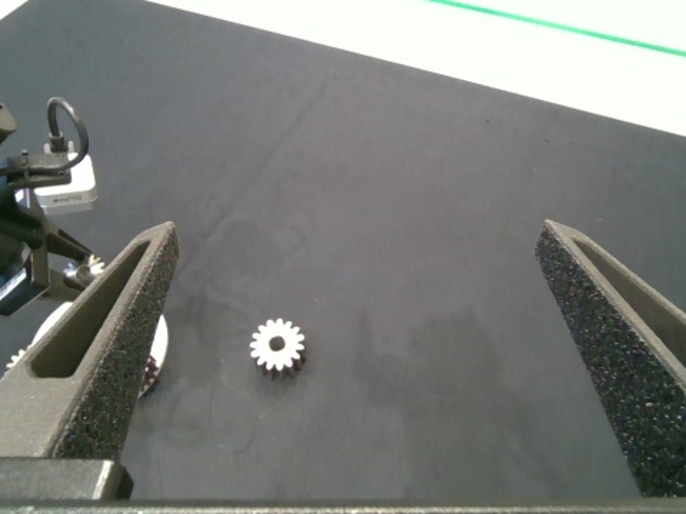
The distance from the camera to the surface at 270,82 is 69cm.
Between the surface at 277,366 and the surface at 122,89, the distance is 52cm.
Comparing the surface at 122,89 and the surface at 293,403, the more distant object is the surface at 122,89.
The surface at 262,279 is at a depth of 50cm.
The camera's distance to the surface at 79,239 is greater than its distance to the surface at 510,477 by 13cm.
The surface at 277,366 appears at a camera distance of 43cm.
The distance of the surface at 293,403 from the surface at 262,279 is about 14cm.
